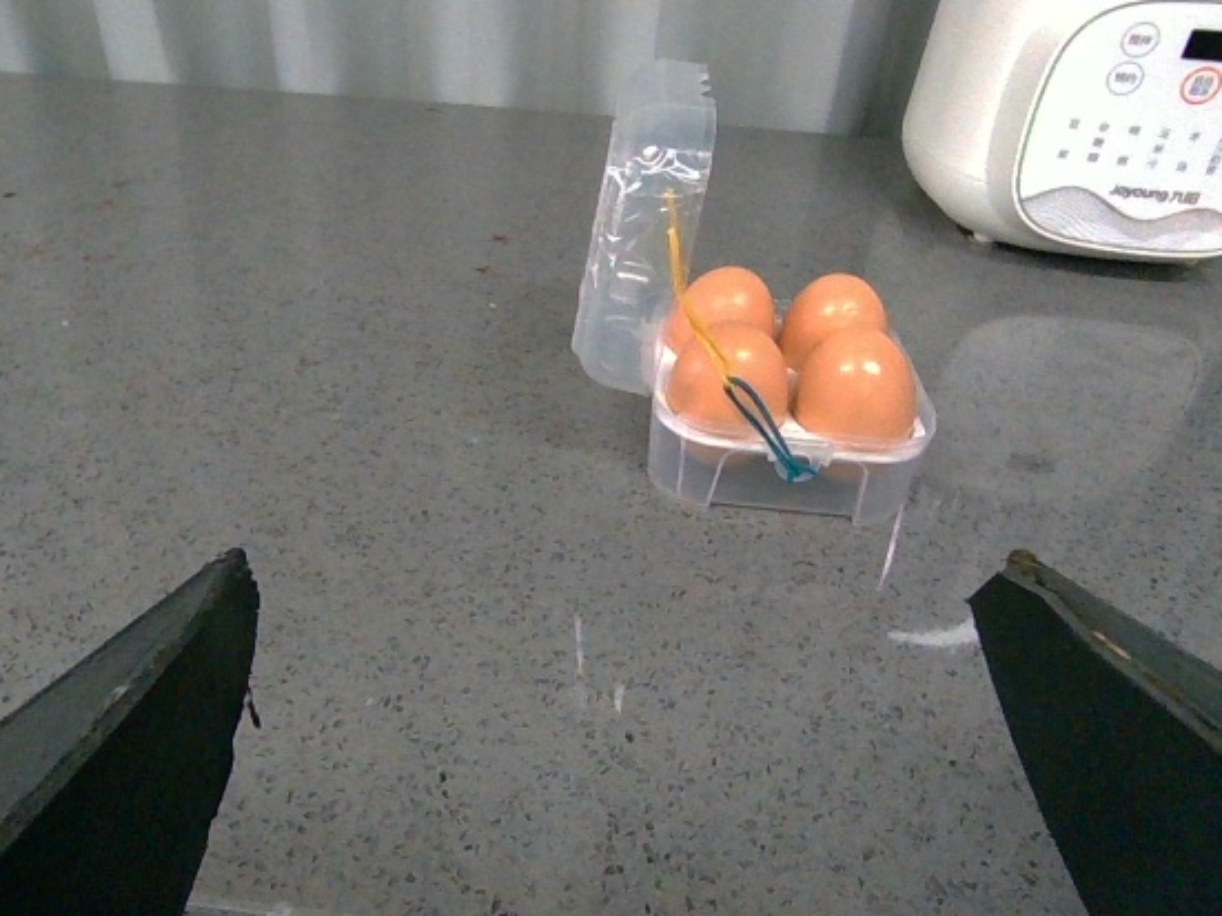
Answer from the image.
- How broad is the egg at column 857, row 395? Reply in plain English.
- The width of the egg at column 857, row 395 is 3.9 centimetres.
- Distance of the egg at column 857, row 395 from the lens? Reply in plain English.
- The camera sees the egg at column 857, row 395 at a depth of 29.8 centimetres.
